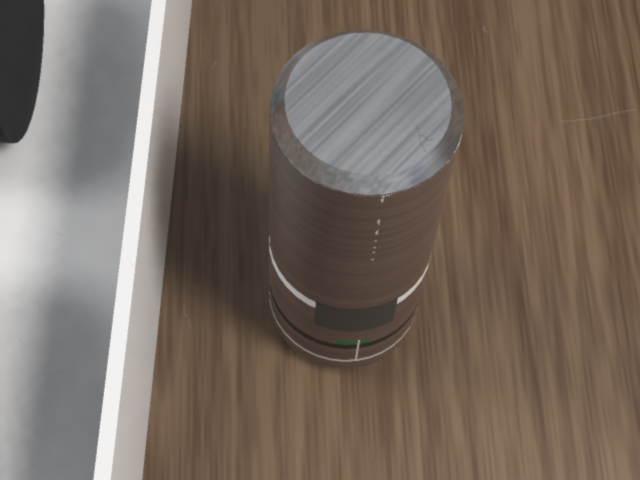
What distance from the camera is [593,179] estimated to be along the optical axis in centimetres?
49.3

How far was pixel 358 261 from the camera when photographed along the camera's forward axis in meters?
0.373

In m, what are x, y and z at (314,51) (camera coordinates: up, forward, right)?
(0.052, 0.353, -0.002)

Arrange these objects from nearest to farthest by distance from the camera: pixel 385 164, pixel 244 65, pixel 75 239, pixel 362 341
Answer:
pixel 385 164, pixel 362 341, pixel 75 239, pixel 244 65

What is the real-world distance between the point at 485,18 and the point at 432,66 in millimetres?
182

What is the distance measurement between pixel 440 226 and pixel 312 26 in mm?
102

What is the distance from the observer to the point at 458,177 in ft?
1.611

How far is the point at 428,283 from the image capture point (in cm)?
47.0

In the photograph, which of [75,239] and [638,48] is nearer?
[75,239]

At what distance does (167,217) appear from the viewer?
18.57 inches

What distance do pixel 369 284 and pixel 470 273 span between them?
3.70 inches

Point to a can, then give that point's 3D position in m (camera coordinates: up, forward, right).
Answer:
(356, 191), at (0.013, 0.337, 0.010)

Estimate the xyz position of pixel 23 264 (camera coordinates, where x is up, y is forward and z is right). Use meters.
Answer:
(-0.009, 0.465, -0.107)

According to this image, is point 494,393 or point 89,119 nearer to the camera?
point 494,393

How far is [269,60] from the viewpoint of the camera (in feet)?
1.680

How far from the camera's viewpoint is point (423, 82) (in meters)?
0.349

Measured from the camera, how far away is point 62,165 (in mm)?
484
